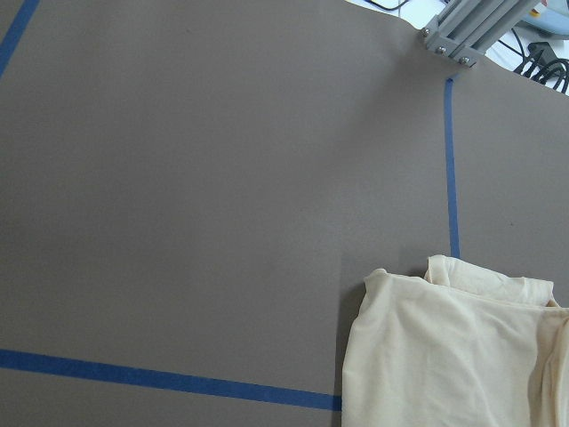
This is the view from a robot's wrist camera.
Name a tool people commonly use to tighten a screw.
A screwdriver
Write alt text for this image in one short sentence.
Pale crumpled fabric on a dull brownish surface with blue stripes.
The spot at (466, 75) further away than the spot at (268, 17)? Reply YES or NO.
YES
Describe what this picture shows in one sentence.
A cream-coloured piece of fabric lies at the lower right of a grey-brown surface marked with blue lines, with a silvery metal part and dark cables at the top right.
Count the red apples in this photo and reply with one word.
Zero
